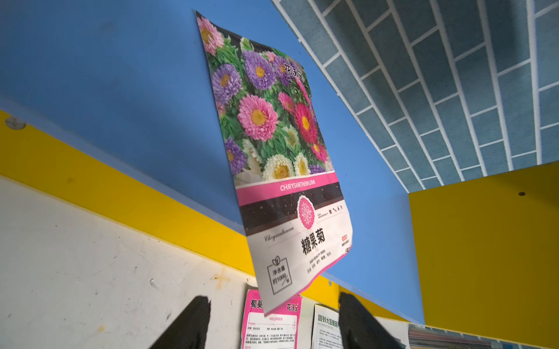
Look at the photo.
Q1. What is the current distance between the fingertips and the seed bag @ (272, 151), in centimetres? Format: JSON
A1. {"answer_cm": 8.5}

